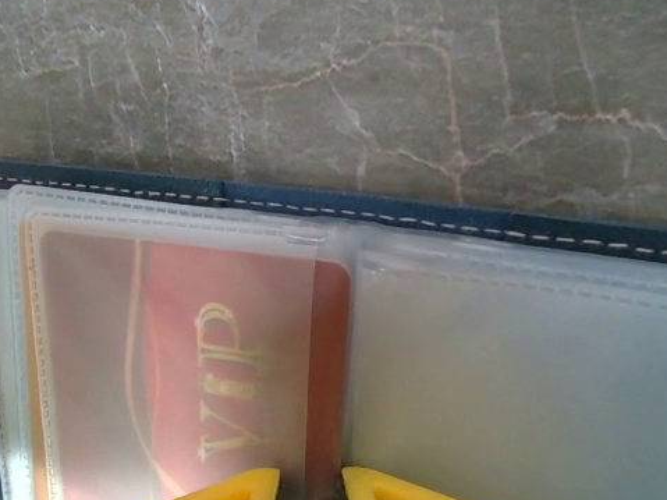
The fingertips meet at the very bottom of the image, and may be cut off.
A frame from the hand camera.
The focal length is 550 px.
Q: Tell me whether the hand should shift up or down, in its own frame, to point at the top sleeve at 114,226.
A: Up.
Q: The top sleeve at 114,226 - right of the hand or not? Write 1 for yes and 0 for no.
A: 0
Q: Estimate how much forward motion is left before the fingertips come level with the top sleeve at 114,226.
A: Roughly 2 centimeters.
